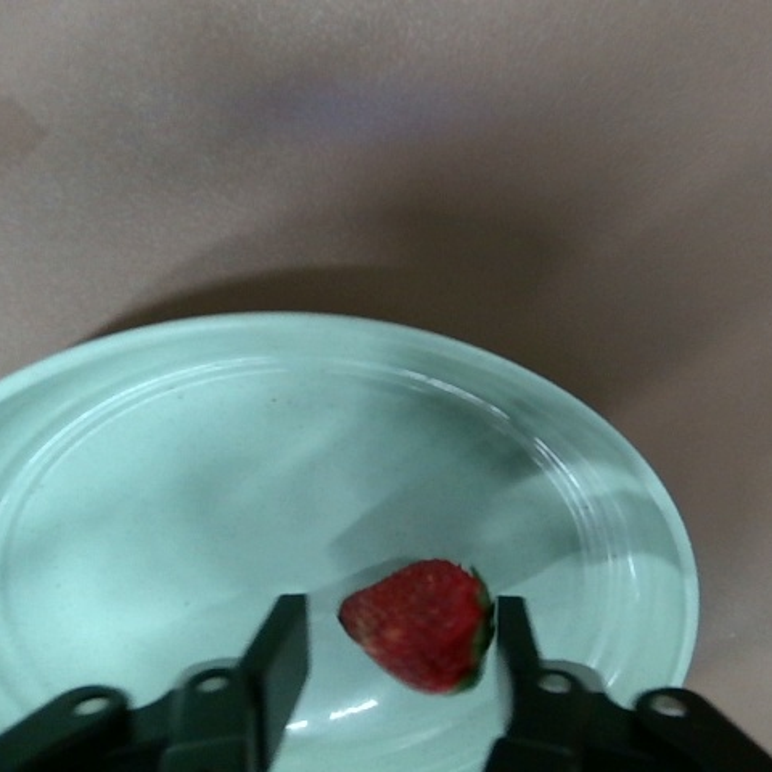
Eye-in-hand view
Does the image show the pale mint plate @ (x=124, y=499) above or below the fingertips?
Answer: above
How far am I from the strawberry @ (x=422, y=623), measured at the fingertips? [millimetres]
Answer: 21 mm
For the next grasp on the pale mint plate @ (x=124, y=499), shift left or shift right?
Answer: left
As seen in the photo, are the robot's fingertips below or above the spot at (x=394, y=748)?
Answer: above
